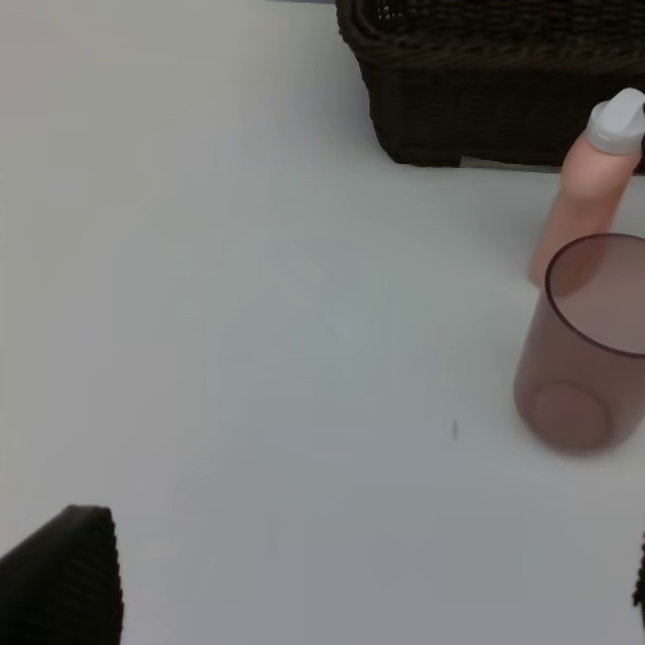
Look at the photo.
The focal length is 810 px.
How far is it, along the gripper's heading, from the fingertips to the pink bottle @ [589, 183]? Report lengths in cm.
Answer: 30.2 centimetres.
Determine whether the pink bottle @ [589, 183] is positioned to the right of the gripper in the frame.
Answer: Yes.
